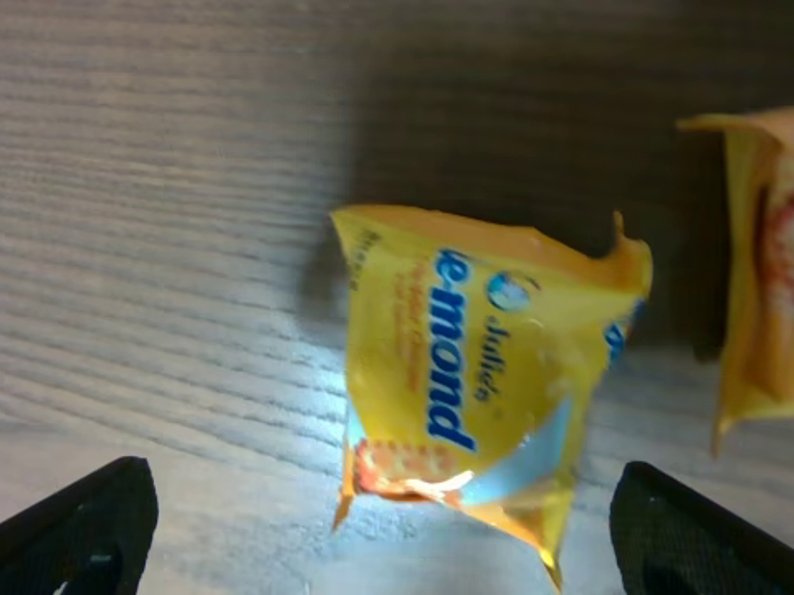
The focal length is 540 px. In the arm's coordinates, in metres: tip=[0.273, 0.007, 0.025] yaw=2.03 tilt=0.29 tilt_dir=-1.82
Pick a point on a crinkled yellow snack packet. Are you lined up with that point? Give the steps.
Crinkled yellow snack packet: at (492, 314)
Going straight down, the gripper lands at: (380, 474)
Error right in the picture ≈ 0.018 m
Error up in the picture ≈ 0.031 m
Picture right, in the arm's axes = (cos(yaw), sin(yaw)) = (cos(2.03), sin(2.03)) = (-0.443, 0.896)
Picture up, in the arm's axes = (-sin(yaw), cos(yaw)) = (-0.896, -0.443)
Move = error right × picture right + error up × picture up = 0.018 × (-0.443, 0.896) + 0.031 × (-0.896, -0.443) = (-0.036, 0.002) m
Target = tip + move = (0.273, 0.007) + (-0.036, 0.002) = (0.237, 0.009) m
Distance to move = √((-0.036)² + 0.002²) = 0.036 m
Lined up (within 0.02 m)? 0.036 ≥ 0.02, so no
